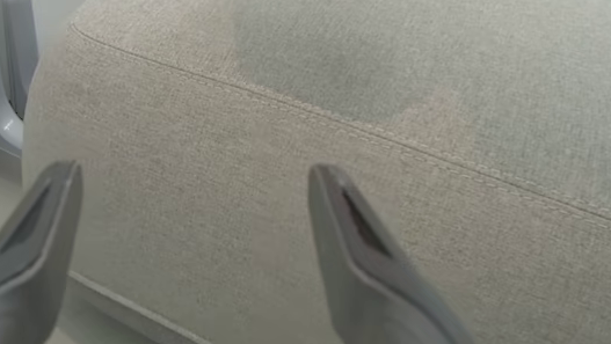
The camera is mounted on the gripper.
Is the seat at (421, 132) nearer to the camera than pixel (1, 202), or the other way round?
the seat at (421, 132)

